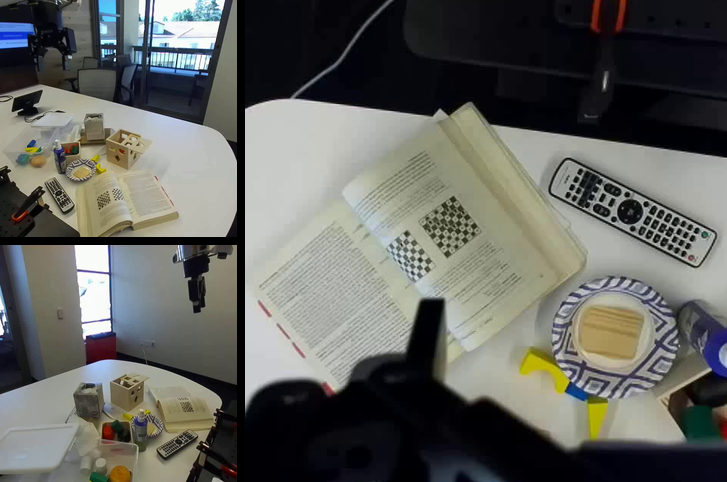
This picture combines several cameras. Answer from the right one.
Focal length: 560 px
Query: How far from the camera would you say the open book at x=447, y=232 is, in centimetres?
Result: 64.1
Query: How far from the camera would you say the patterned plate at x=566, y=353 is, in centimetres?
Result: 66.4
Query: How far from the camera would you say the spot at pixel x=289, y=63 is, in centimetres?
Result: 139.5
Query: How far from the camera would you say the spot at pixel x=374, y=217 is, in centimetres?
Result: 63.6
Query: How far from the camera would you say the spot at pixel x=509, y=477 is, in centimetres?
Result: 8.0
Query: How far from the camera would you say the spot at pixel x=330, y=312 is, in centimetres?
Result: 67.4
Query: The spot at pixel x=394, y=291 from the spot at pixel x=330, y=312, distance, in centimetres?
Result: 8.5
